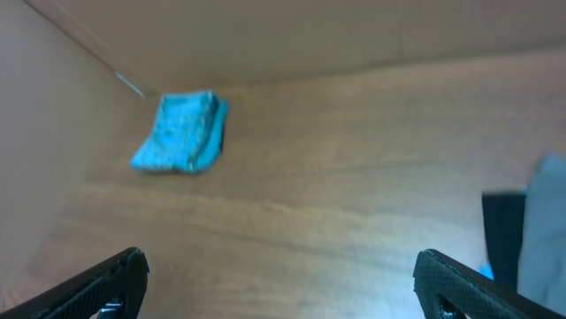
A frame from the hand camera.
Query: Pick the farther one: the surface at <560, 191> or the surface at <203, 39>.
Result: the surface at <203, 39>
Query: how far away is the surface at <355, 215> from the surface at <560, 191>
Result: 11.1 inches
Query: distance camera the surface at <355, 215>
Result: 20.2 inches
Query: How far is the surface at <220, 95> from me, looking through this camera?
Result: 35.2 inches
Query: Can you measure the surface at <216, 43> to the surface at <220, 95>?
Result: 6.8 inches
